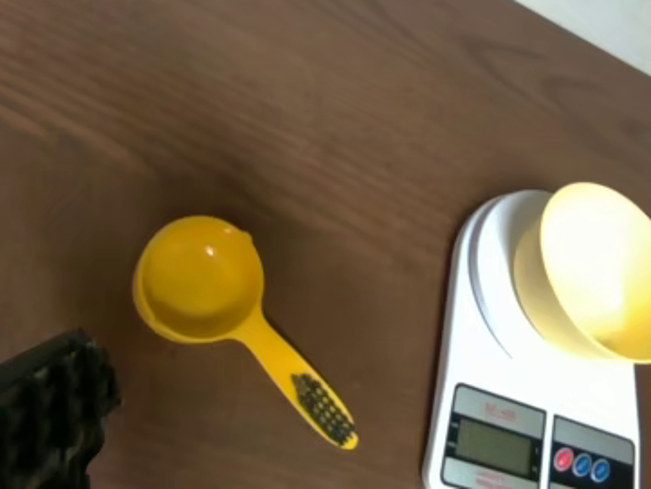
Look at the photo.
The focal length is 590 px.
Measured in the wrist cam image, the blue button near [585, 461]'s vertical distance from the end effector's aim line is 25.4 cm down.
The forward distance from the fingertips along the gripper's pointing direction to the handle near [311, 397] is 15.6 cm.
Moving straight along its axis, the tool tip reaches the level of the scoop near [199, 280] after 18.4 cm.
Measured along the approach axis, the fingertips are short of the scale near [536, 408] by 18.9 cm.
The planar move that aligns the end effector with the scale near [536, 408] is 9.1 cm to the right and 22.4 cm down.
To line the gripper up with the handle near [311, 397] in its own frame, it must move 17.8 cm down.
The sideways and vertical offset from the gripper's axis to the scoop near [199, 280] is 10.2 cm to the left and 12.2 cm down.
